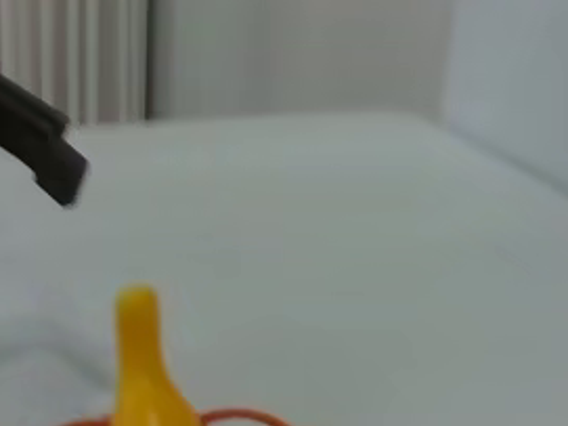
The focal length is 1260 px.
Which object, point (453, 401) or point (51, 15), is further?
point (51, 15)

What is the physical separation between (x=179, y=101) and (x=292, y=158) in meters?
0.677

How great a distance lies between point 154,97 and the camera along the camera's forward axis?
158.3 centimetres

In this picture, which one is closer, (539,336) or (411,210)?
(539,336)

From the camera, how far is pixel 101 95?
159.0 cm

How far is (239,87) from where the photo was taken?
1.300 meters

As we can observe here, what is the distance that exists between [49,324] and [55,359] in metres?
0.036

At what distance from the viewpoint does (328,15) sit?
1.102 meters

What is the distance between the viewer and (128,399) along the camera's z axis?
36.5 cm

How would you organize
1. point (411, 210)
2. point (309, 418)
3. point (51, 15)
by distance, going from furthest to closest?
1. point (51, 15)
2. point (411, 210)
3. point (309, 418)

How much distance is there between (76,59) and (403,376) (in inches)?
43.34

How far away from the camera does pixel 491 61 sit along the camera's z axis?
2.862ft

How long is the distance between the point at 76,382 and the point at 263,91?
2.492 feet

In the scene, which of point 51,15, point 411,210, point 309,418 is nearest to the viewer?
point 309,418

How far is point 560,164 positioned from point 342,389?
1.081 feet

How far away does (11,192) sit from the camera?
0.724m

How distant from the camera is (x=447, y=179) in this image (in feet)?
2.640

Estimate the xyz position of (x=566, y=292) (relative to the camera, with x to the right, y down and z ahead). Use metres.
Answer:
(0.139, 0.040, 0.646)

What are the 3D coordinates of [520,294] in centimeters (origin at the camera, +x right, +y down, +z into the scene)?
(11.5, 4.0, 63.8)

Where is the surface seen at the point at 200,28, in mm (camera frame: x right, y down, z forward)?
(-93, -204, 1405)

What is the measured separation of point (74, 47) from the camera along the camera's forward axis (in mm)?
1559

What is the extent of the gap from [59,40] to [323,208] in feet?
2.936
